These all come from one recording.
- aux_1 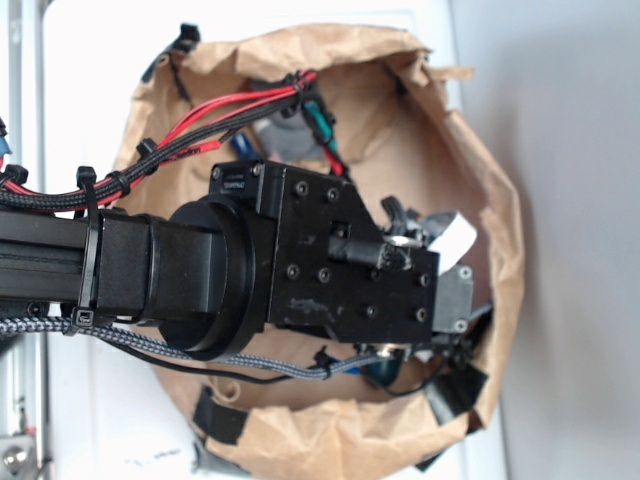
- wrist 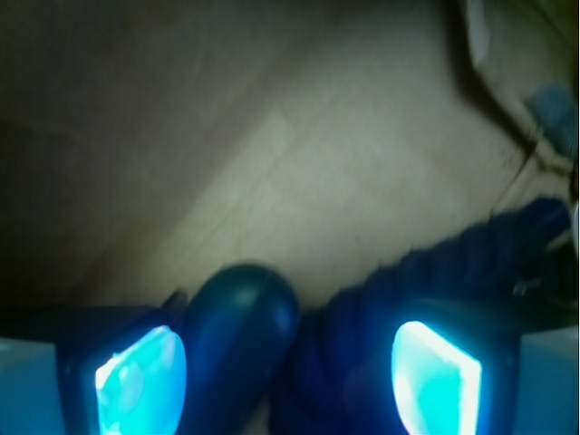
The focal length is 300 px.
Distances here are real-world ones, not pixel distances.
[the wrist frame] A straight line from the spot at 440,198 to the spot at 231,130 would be 7 cm long.
